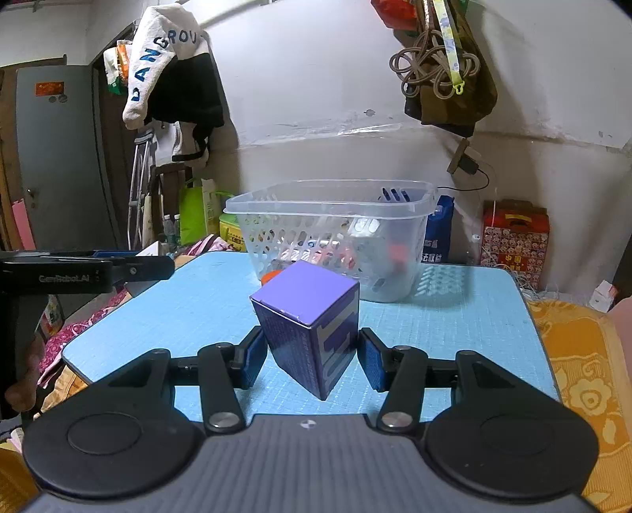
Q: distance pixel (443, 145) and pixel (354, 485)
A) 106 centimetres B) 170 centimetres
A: A
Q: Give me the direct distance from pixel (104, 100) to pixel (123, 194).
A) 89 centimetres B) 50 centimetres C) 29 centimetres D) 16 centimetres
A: A
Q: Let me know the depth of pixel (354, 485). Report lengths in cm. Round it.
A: 4 centimetres
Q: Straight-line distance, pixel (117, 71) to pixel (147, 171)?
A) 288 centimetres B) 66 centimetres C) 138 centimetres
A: B
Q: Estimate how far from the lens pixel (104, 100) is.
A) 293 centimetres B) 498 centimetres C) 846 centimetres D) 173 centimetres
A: D
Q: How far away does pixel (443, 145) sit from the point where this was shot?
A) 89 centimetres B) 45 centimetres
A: A
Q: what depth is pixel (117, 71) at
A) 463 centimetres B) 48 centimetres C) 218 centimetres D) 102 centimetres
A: D
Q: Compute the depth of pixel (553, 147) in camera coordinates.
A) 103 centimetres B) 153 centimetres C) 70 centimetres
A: C
